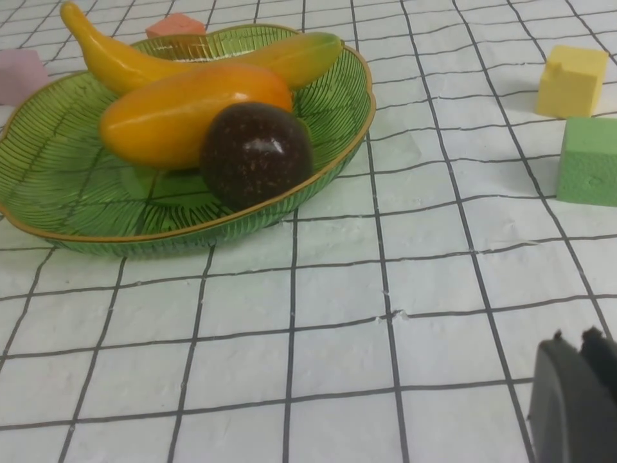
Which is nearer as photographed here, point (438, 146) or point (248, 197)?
point (248, 197)

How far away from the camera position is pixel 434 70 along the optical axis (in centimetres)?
45.1

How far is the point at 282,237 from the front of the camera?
33.3 centimetres

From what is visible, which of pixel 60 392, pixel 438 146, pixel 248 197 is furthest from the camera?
pixel 438 146

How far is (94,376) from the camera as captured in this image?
28.2cm

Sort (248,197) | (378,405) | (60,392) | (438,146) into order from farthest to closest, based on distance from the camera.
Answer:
(438,146) → (248,197) → (60,392) → (378,405)

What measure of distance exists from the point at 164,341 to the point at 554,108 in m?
0.279

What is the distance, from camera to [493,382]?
243mm

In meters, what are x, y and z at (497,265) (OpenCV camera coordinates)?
(0.096, 0.017, 0.291)

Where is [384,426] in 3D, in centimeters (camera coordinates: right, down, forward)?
(3.1, 8.0, 23.7)

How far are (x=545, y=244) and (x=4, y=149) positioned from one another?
0.339 metres

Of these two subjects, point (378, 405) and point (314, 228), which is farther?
point (314, 228)

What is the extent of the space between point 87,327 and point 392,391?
160 mm

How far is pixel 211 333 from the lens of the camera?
289mm

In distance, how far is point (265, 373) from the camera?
267 mm

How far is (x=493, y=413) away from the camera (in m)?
0.233

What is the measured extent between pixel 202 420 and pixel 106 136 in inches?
7.27

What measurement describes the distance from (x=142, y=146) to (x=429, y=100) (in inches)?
7.93

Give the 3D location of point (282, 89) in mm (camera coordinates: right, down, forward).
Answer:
(-16, -88, 368)

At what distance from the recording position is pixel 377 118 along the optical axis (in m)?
0.416

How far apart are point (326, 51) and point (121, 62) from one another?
0.133 metres

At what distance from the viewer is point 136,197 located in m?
0.386
